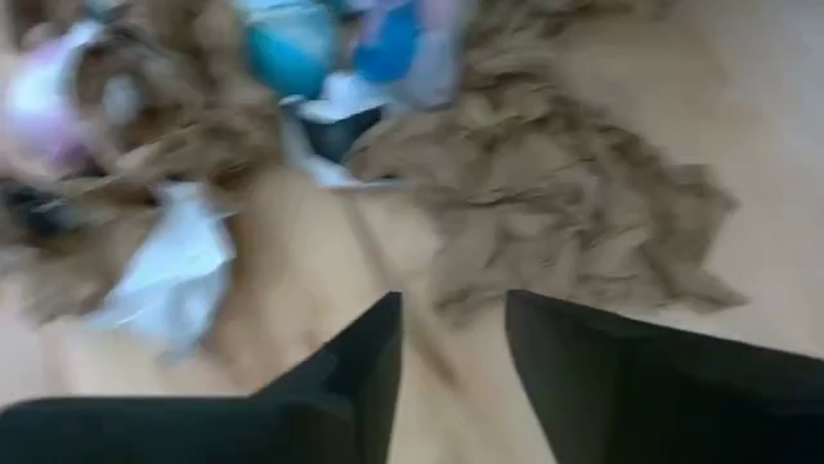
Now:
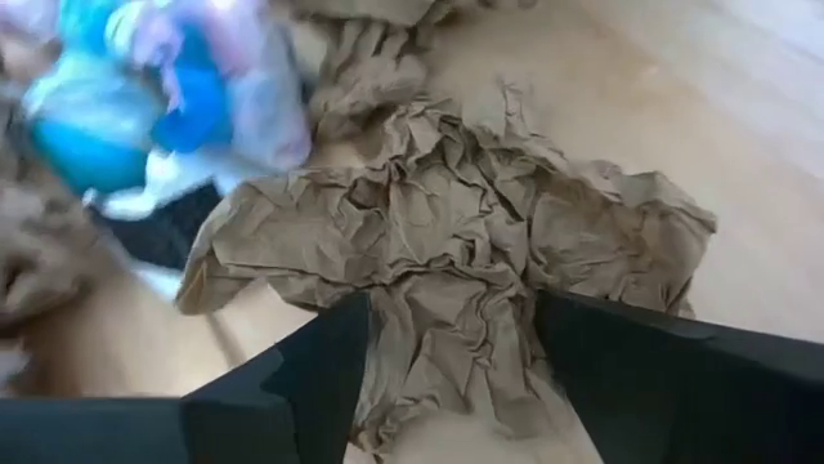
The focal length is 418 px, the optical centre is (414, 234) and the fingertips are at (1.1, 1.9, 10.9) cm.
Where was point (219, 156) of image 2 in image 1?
[389, 86]
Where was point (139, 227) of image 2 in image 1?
[320, 128]
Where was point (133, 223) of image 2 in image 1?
[317, 125]
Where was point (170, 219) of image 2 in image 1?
[343, 125]
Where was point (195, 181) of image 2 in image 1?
[371, 102]
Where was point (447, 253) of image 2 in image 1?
[538, 188]
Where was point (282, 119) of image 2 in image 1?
[445, 70]
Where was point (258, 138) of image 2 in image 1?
[423, 81]
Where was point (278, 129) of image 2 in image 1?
[440, 78]
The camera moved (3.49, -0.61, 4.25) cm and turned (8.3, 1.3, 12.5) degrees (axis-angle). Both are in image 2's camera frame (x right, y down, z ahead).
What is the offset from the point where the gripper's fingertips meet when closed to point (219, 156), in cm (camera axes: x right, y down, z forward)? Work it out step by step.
Match in image 1: (389, 86)
Lens distortion: small
With the camera's turn undone = (389, 86) rotated by (-8.3, -1.3, -12.5) degrees = (357, 160)
Parallax in x = 357 − 219 = 138 px
Pixels from centre = 357 − 414 = -57 px
Depth = (focal length × move right − pixels from centre × move ahead) ÷ parallax = (418 × 3.49 − (-57) × 4.25) ÷ 138 = (1458.82 − (-242.25)) ÷ 138 = 1701.07 ÷ 138 = 12.3 cm
Right of the camera = (x − centre x) × depth ÷ focal length = (219 − 414) × 12.3 ÷ 418 = -5.7 cm
Down from the camera = (y − centre y) × depth ÷ focal length = (156 − 234) × 12.3 ÷ 418 = -2.3 cm
From the fingertips = (right, down, depth) − fingertips = (-5.7, -2.3, 12.3) − (1.1, 1.9, 10.9) = (-6.8, -4.2, 1.4) cm
Would closing now pinch that exact spot? no
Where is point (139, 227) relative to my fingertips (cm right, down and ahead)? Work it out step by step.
Match in image 1: (320, 128)
Lens distortion: small
With the camera's turn undone = (320, 128) rotated by (-8.3, -1.3, -12.5) degrees = (298, 213)
Parallax in x = 298 − 139 = 159 px
Pixels from centre = 298 − 414 = -116 px
Depth = (focal length × move right − pixels from centre × move ahead) ÷ parallax = (418 × 3.49 − (-116) × 4.25) ÷ 159 = (1458.82 − (-493)) ÷ 159 = 1951.82 ÷ 159 = 12.3 cm
Right of the camera = (x − centre x) × depth ÷ focal length = (139 − 414) × 12.3 ÷ 418 = -8.1 cm
Down from the camera = (y − centre y) × depth ÷ focal length = (227 − 234) × 12.3 ÷ 418 = -0.2 cm
From the fingertips = (right, down, depth) − fingertips = (-8.1, -0.2, 12.3) − (1.1, 1.9, 10.9) = (-9.2, -2.1, 1.4) cm
Would closing now pinch that exact spot? no
